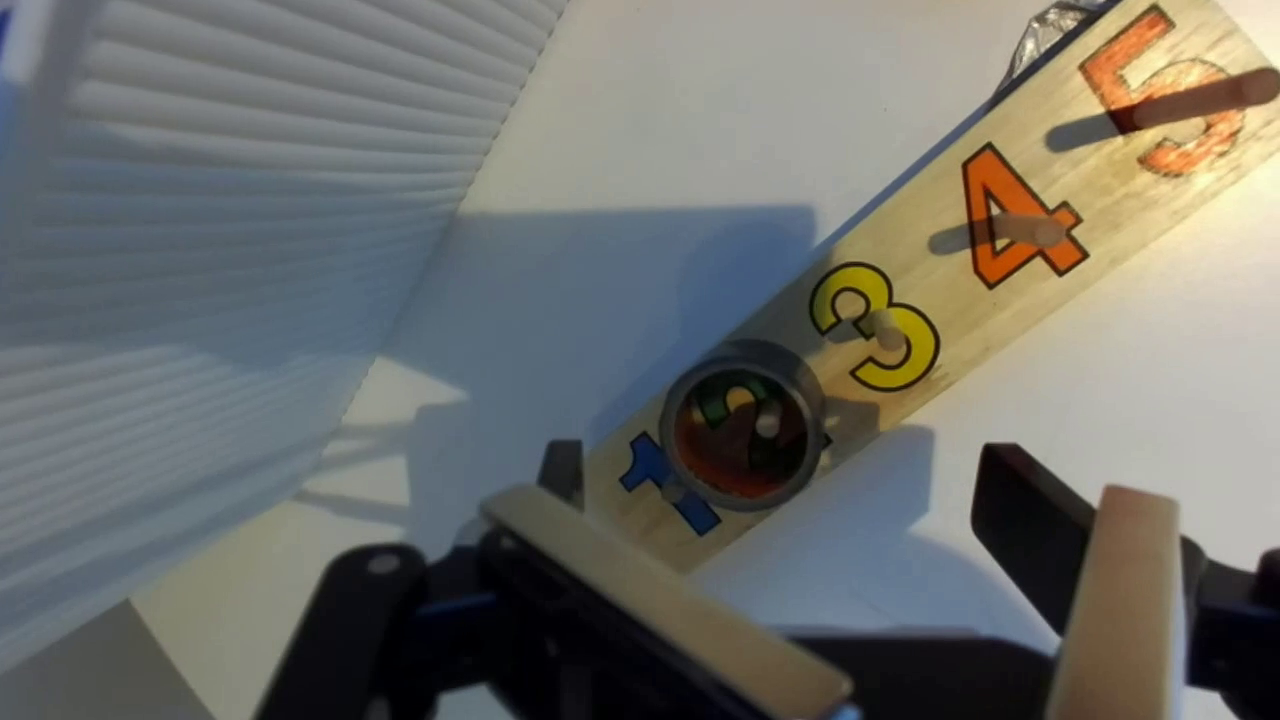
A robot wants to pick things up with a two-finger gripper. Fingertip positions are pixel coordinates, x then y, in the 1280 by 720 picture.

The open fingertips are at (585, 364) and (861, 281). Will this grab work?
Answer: No

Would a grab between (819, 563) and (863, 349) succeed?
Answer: No

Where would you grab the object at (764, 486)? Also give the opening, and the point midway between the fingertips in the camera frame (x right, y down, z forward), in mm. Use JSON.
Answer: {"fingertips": [[646, 369], [849, 473]], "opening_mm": 69, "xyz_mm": [32, 18, 227]}

